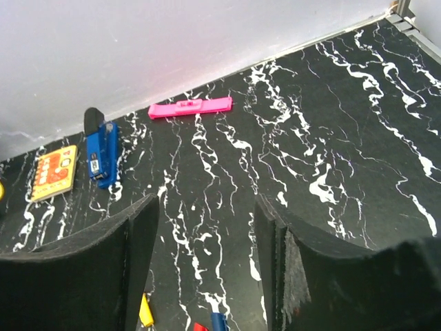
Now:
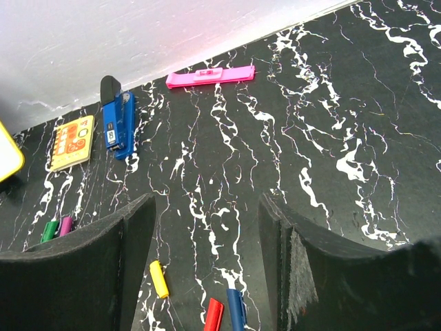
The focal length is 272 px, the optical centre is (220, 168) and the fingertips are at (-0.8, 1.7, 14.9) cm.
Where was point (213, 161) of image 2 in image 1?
[195, 188]
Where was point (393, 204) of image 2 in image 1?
[361, 223]
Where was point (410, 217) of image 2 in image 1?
[376, 235]
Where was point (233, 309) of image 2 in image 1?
out of view
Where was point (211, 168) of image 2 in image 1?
[193, 195]
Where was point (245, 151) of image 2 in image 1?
[225, 177]
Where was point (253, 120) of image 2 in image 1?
[231, 148]
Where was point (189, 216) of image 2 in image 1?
[173, 242]
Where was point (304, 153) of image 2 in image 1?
[279, 178]
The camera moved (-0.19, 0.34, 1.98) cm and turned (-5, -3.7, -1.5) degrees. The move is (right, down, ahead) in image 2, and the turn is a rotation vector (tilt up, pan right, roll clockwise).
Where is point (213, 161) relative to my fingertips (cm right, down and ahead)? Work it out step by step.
Same point in image 1: (195, 188)
Lens distortion: small
Without the rotation = (195, 188) rotated by (5, 3.7, 1.5) degrees = (212, 164)
Parallax in y = 164 - 161 = 3 px, too small to triangulate
Estimated depth: about 38.3 cm
Right of the camera = (x - centre x) * depth / focal length = (213 - 220) * 38.3 / 272 = -1.0 cm
Down from the camera = (y - centre y) * depth / focal length = (161 - 168) * 38.3 / 272 = -1.0 cm
Offset = (right, down, depth) - fingertips = (-1.0, -1.0, 38.3) - (-0.8, 1.7, 14.9) = (-0.2, -2.7, 23.4) cm
Would closing now pinch that exact spot? no
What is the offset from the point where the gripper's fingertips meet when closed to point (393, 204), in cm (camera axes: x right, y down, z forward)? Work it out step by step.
Same point in image 1: (361, 223)
Lens distortion: small, but the point shifts too little to triangulate reliably
Estimated depth: about 28.1 cm
Right of the camera: about 18.1 cm
Down from the camera: about 3.8 cm
Offset = (right, down, depth) - fingertips = (18.1, 3.8, 28.1) - (-0.8, 1.7, 14.9) = (18.9, 2.1, 13.2) cm
Would closing now pinch that exact spot? no
